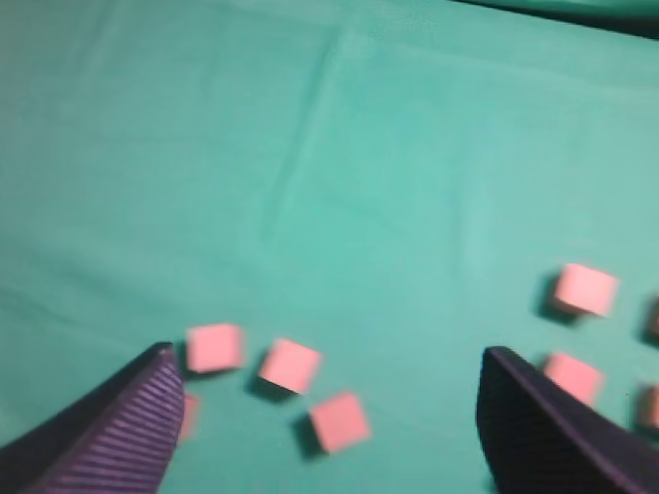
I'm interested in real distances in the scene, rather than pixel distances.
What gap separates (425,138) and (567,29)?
0.541 ft

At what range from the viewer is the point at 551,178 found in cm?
41.5

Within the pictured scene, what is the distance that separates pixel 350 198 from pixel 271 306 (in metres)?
0.11

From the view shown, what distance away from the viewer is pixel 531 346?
1.238 feet

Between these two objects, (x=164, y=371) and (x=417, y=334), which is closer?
(x=164, y=371)

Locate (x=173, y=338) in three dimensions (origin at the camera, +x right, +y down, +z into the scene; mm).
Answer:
(-120, 83, 386)

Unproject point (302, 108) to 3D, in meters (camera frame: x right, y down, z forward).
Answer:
(-0.026, -0.104, 0.438)

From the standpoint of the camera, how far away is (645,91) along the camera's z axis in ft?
1.42

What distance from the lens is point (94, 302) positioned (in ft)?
1.30

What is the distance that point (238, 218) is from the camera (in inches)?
16.10

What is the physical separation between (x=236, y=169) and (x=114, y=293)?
0.14 metres

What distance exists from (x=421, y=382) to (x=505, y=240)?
0.13 metres

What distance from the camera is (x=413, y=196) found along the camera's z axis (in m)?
0.41

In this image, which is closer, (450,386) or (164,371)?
(164,371)

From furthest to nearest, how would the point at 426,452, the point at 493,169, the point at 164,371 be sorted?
the point at 493,169 → the point at 426,452 → the point at 164,371

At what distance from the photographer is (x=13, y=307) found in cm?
40.0

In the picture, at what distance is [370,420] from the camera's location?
0.36 metres

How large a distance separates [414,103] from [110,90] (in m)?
0.27

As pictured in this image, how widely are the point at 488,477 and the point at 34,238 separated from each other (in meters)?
0.39

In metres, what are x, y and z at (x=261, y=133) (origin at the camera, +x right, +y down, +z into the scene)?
(-0.061, -0.081, 0.432)

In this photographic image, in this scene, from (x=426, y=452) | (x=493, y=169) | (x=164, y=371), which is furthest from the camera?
(x=493, y=169)

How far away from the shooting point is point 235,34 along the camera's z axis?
0.46 metres

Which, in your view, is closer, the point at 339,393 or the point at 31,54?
the point at 339,393
